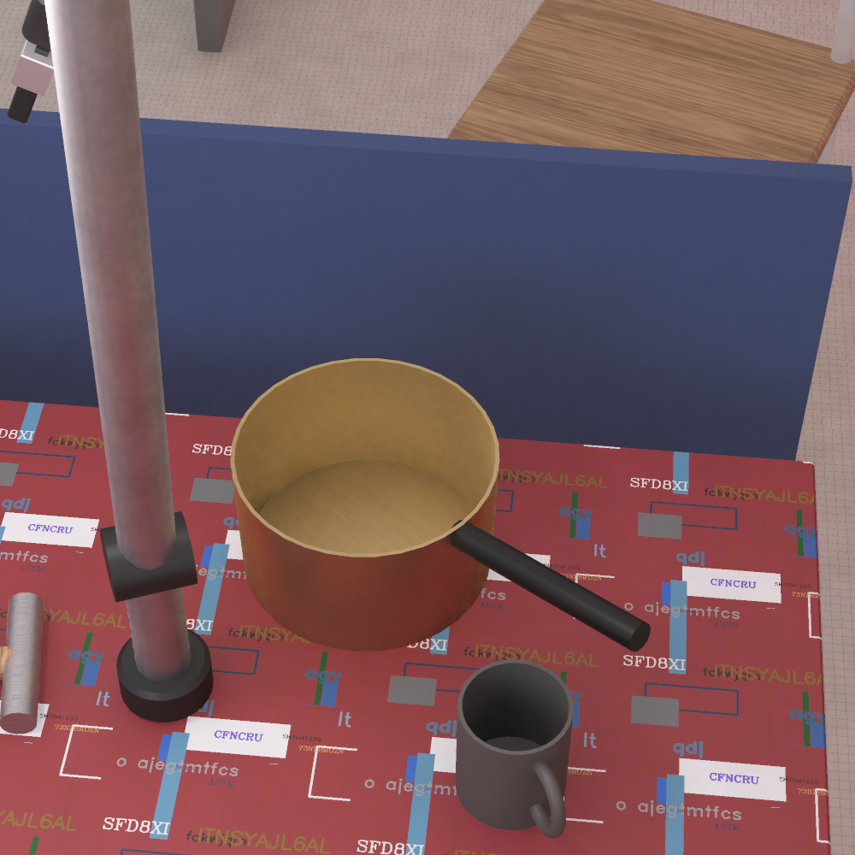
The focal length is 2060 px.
the point at (478, 537) camera distance (meters): 1.47
the pot at pixel (380, 493) distance to camera (meters): 1.65
sensor-to-hammer at pixel (21, 663) distance (meters): 1.50
3D distance between the pot at pixel (380, 493) and the mug at pixel (514, 722) (meters): 0.25
which farther the point at (80, 240) vs the mug at pixel (514, 722): mug at pixel (514, 722)
the point at (457, 389) camera distance (meters): 1.57
the point at (851, 84) distance from lens (meters): 2.70
